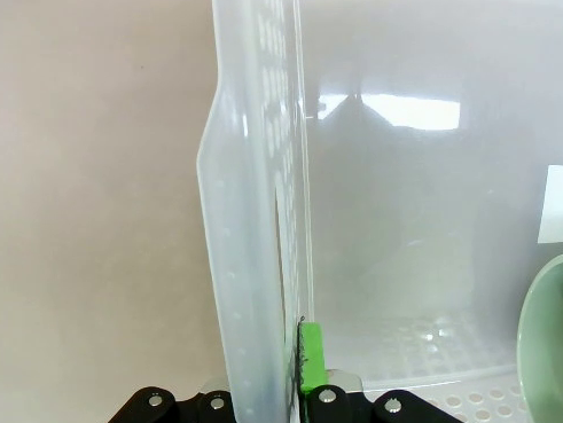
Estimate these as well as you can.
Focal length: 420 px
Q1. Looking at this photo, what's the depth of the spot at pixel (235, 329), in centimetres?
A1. 8.9 centimetres.

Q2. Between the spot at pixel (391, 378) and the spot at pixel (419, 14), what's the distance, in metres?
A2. 0.171 metres.

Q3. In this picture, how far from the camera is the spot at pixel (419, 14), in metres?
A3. 0.145 metres.

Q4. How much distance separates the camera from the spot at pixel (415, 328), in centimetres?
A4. 18.5 centimetres.

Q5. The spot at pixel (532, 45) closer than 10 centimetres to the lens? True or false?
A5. False.

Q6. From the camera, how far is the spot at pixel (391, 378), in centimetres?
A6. 19.6 centimetres.

